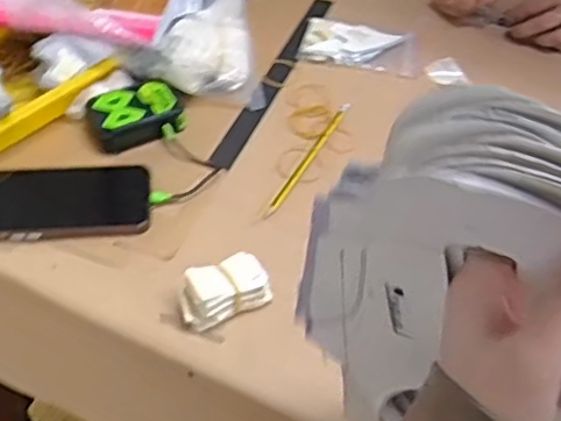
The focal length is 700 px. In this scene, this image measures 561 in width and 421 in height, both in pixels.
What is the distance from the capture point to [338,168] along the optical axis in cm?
67.6

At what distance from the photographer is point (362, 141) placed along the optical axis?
2.305 feet

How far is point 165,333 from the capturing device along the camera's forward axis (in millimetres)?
544

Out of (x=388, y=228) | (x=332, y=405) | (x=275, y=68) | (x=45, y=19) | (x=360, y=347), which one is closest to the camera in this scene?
(x=388, y=228)

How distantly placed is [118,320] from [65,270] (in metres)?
0.070

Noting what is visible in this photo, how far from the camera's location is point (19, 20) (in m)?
0.698

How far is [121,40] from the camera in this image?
667 millimetres

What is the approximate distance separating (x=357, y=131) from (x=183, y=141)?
176 mm

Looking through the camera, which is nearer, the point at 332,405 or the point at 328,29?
the point at 332,405

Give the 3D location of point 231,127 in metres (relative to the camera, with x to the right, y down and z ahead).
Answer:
(-0.050, -0.084, 0.699)

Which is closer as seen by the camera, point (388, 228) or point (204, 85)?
point (388, 228)

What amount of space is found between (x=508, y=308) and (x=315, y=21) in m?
0.575

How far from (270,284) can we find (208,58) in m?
0.258

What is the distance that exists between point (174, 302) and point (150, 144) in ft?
0.589

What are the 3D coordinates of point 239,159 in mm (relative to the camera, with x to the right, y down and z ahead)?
(-40, -49, 672)

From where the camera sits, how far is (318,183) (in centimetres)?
65.6

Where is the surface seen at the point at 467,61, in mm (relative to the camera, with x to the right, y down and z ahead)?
(206, -166, 782)

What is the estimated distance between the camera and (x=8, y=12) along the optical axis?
69.0 centimetres

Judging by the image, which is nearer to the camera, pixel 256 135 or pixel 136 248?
pixel 136 248

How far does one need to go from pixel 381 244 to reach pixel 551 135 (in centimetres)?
10.8

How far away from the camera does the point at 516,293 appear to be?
29.8cm

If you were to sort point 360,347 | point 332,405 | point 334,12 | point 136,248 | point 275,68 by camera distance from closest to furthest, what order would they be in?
point 360,347 < point 332,405 < point 136,248 < point 275,68 < point 334,12

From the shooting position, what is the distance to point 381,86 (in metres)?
0.752
